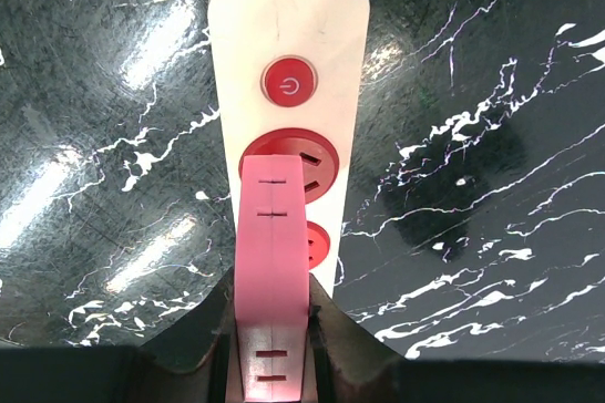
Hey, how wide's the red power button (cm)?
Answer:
1.6
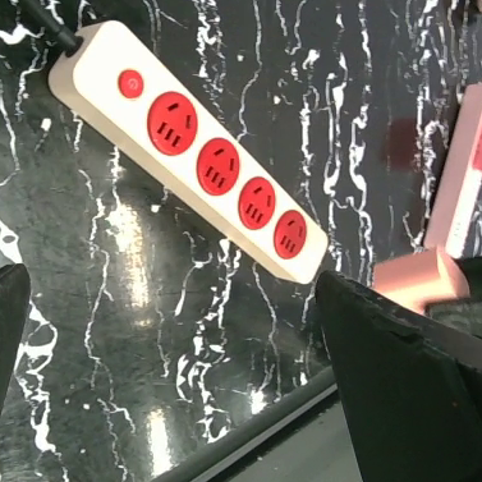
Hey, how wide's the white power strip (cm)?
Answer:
5.2
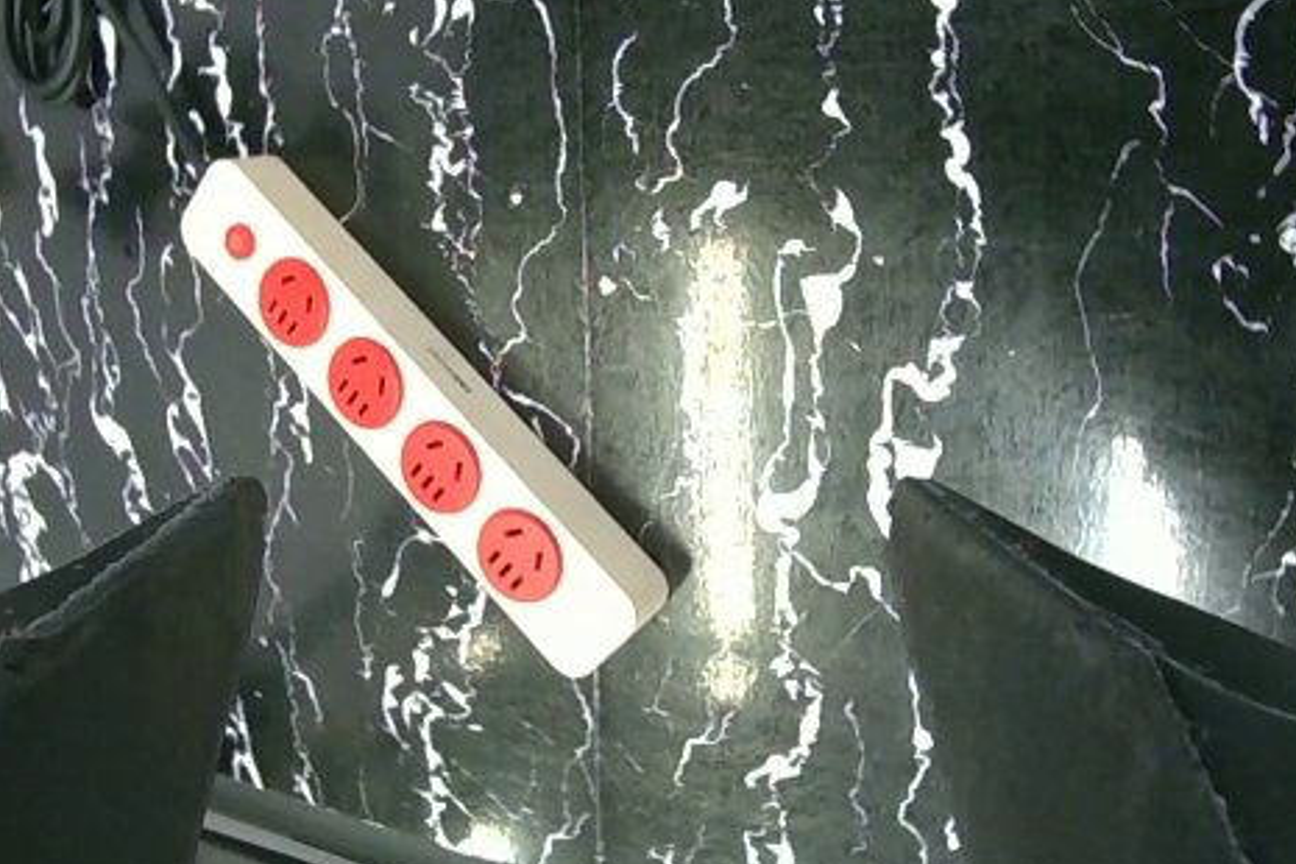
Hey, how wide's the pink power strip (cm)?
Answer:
5.3
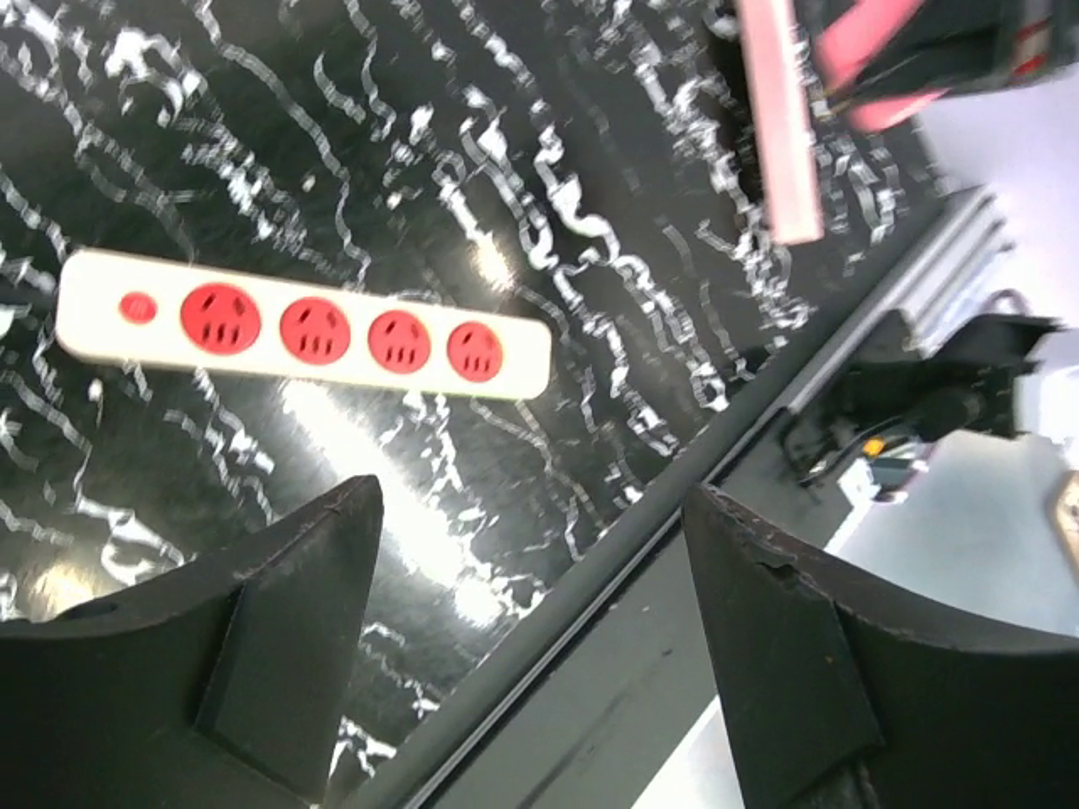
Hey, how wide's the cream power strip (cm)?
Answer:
4.8
